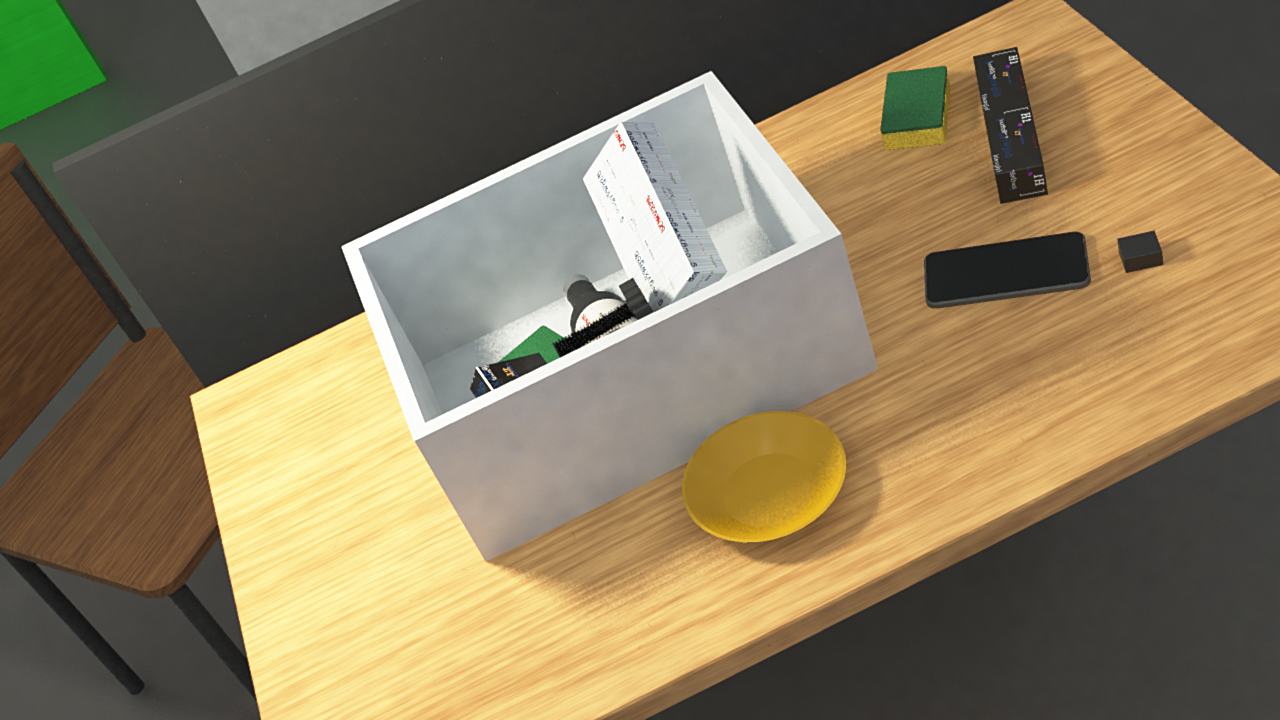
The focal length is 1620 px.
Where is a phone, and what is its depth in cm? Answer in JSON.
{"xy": [1006, 270], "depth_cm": 151.3}
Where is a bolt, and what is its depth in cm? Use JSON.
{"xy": [609, 321], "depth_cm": 145.2}
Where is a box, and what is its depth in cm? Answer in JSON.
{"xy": [1010, 126], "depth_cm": 160.5}
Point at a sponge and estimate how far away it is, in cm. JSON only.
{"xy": [915, 108], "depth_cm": 168.6}
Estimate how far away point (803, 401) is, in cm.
147.8
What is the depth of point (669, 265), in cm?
145.4
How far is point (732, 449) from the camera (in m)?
1.452
